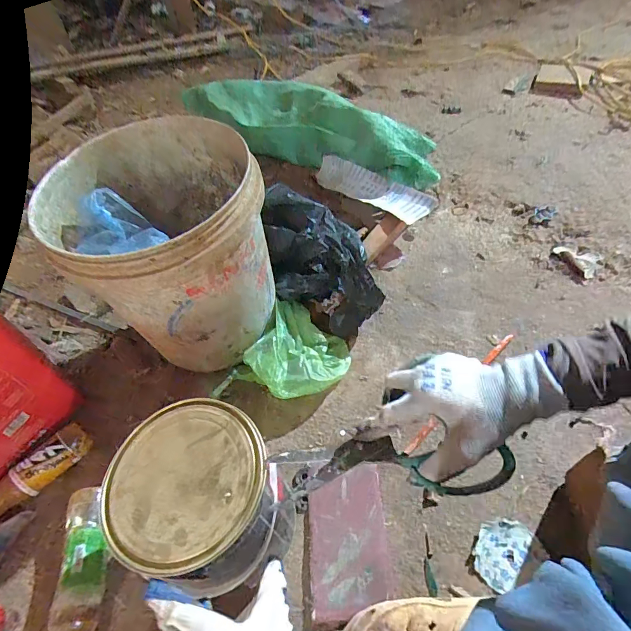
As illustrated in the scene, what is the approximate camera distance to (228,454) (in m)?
0.414

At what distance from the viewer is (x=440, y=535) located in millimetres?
535

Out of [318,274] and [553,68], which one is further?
[553,68]

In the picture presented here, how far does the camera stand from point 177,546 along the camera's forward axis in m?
0.367

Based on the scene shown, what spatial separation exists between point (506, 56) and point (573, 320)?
1.291 meters

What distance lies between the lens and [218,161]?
65.7 centimetres

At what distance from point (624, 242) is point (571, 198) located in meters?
0.167

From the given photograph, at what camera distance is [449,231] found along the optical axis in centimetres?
90.2

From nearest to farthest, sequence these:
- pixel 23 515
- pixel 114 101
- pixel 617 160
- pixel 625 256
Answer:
pixel 23 515 → pixel 625 256 → pixel 617 160 → pixel 114 101

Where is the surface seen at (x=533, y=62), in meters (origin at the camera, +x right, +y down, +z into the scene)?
(0.825, -0.957, 1.478)

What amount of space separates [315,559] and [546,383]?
380 mm

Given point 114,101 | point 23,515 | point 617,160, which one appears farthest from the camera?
point 114,101

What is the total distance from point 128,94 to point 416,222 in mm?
1354

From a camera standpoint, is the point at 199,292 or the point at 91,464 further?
the point at 91,464

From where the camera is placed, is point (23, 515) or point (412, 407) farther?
point (23, 515)

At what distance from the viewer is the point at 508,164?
105.3 cm

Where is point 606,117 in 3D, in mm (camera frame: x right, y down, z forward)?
(861, -585, 1154)

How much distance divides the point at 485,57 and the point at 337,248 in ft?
4.353

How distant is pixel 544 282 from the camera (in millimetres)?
789

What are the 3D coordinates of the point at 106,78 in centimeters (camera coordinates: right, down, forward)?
(-82.1, -93.3, 153.7)

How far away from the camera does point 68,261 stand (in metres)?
0.462

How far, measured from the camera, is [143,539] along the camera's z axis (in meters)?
0.377

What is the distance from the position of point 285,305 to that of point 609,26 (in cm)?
203.2
